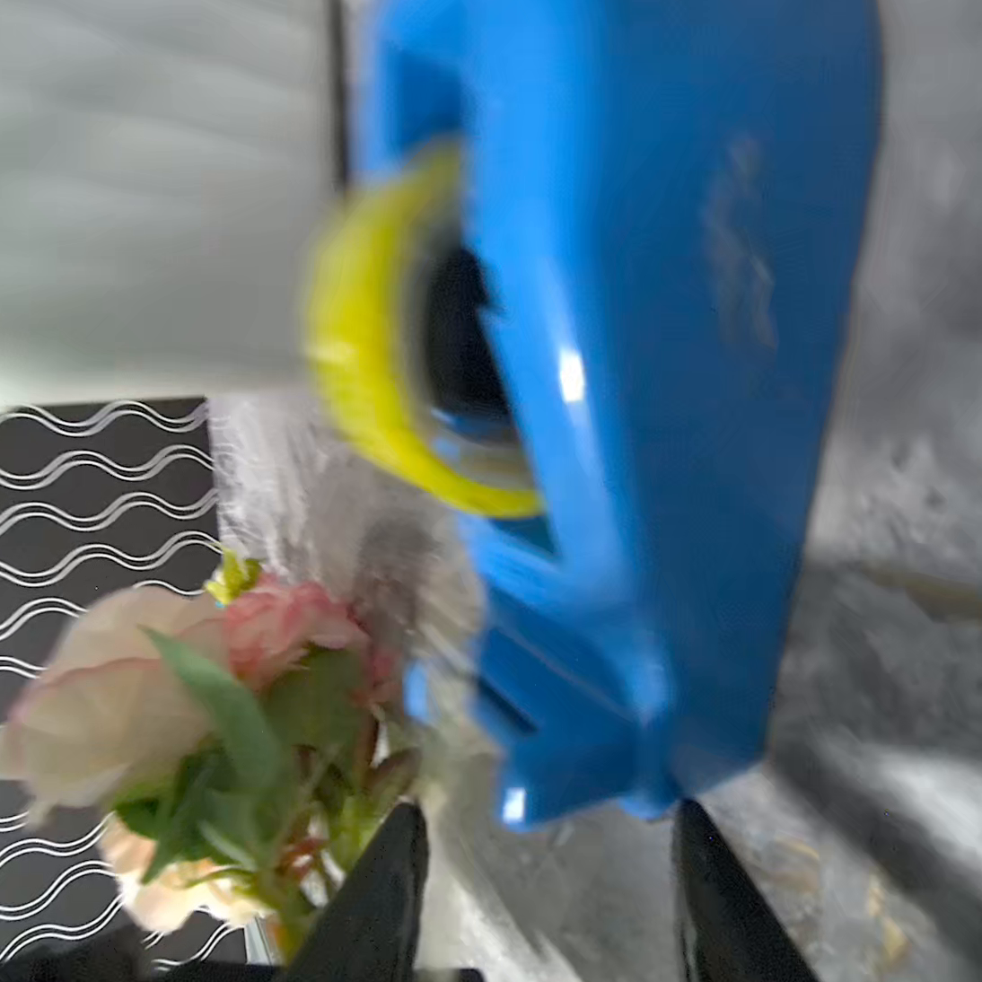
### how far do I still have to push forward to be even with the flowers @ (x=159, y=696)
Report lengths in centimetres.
7.0 centimetres.

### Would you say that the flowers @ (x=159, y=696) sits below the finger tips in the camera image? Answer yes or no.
No.

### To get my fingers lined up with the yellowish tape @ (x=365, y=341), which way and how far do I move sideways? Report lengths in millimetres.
21 millimetres to the left.

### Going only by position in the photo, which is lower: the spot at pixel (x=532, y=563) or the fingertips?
The fingertips.

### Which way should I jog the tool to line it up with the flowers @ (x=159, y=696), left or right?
Left.

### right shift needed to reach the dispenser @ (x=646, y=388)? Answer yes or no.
Yes.

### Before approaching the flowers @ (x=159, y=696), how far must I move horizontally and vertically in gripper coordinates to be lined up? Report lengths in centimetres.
11.4 centimetres to the left, then 3.9 centimetres down.

